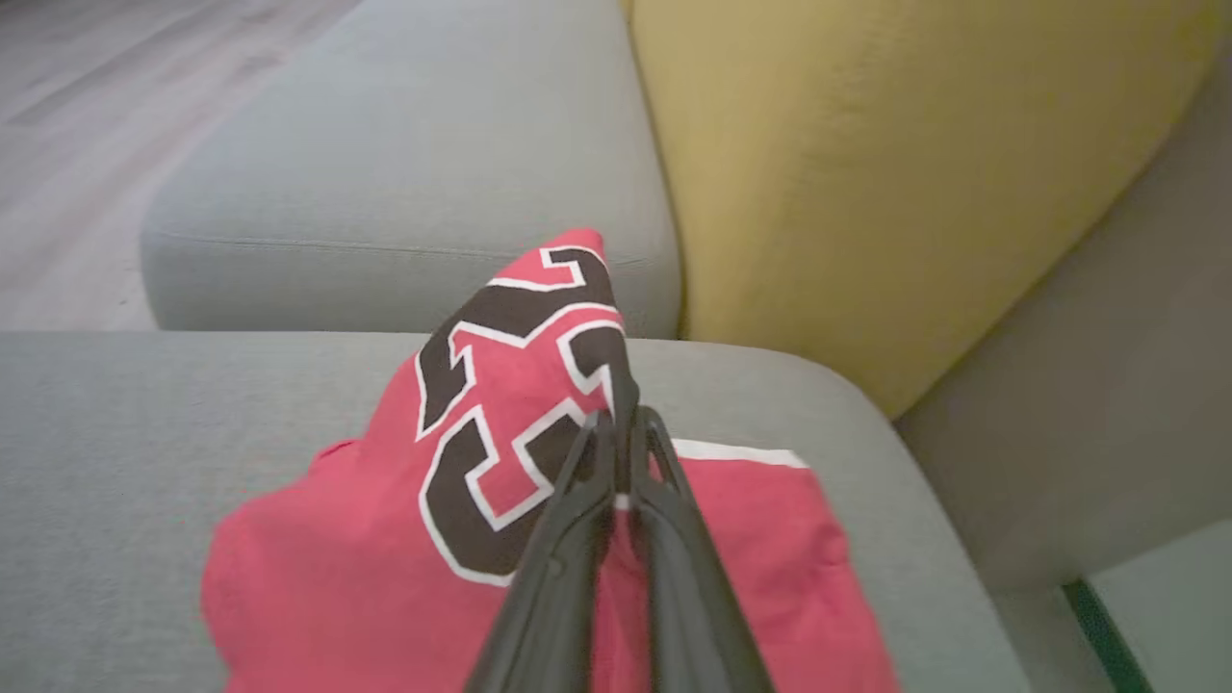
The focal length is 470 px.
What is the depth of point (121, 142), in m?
1.169
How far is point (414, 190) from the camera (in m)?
0.490
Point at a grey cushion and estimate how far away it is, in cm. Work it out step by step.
Pixel: (443, 141)
Edge pixels: (188, 161), (659, 169)
Apparent span = sqrt((659 - 188)^2 + (169 - 161)^2) = 471 px
Real span: about 52.3 cm
Depth = focal length * real span / apparent span = 470 * 52.3 / 471 = 52.2 cm
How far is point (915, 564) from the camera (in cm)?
27.6
